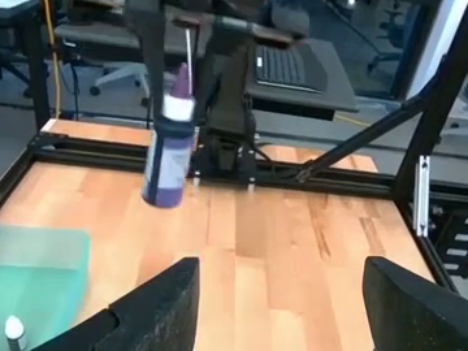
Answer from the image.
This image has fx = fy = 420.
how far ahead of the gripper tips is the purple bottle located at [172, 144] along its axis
234 mm
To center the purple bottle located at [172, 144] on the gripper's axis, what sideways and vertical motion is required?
left 65 mm; down 21 mm
